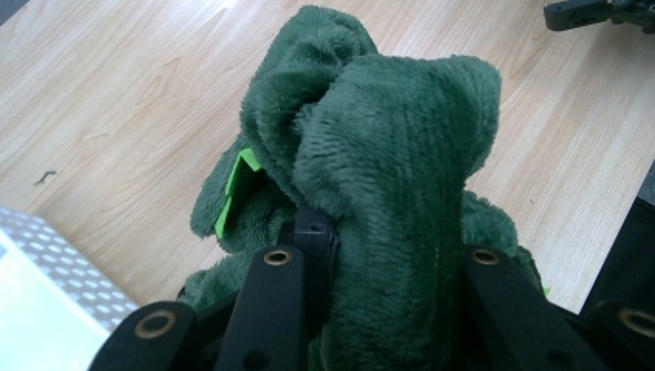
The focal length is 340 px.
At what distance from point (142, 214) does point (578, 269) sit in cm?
35.5

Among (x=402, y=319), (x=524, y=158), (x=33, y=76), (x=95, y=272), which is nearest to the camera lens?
(x=402, y=319)

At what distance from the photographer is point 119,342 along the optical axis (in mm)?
55

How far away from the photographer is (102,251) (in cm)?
27.8

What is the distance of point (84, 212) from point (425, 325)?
32.1cm

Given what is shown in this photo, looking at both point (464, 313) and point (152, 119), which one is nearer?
point (464, 313)

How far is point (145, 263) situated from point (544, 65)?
39.1 centimetres

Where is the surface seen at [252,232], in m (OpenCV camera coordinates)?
(-0.026, 0.016, 0.114)

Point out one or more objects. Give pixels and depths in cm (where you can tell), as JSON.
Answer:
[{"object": "fleece", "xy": [379, 155], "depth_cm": 6.7}, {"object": "bright green tag", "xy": [235, 189]}]

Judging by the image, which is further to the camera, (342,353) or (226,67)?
(226,67)

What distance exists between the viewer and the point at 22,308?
267 millimetres

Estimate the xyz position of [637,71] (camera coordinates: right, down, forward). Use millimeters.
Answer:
(278, -102, 300)

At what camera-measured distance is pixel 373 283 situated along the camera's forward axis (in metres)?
0.068

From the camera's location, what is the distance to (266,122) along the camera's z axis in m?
0.083

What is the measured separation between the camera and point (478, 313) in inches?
2.41

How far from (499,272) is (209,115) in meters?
0.292

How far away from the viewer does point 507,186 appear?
0.277 m

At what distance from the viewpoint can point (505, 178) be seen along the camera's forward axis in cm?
27.9
